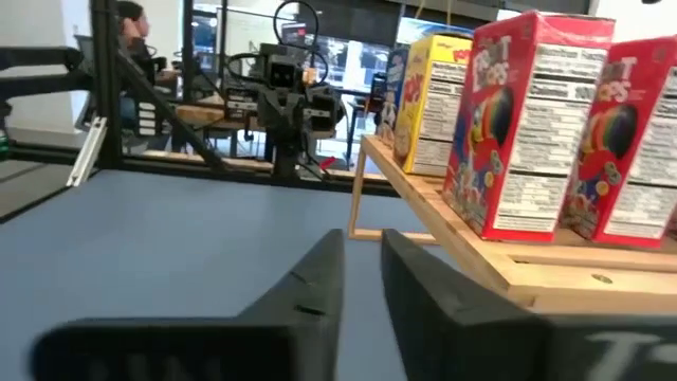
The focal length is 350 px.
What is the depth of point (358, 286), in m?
0.436
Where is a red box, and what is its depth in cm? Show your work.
Pixel: (621, 200)
Edge pixels: (621, 43), (621, 243)
Span in the image = 243 - 43 = 200 px
True span ≈ 11.9 cm
Distance = focal length * true span / span in the image = 350 * 11.9 / 200 = 20.8 cm
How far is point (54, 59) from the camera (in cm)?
64.7
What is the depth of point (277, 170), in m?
0.770
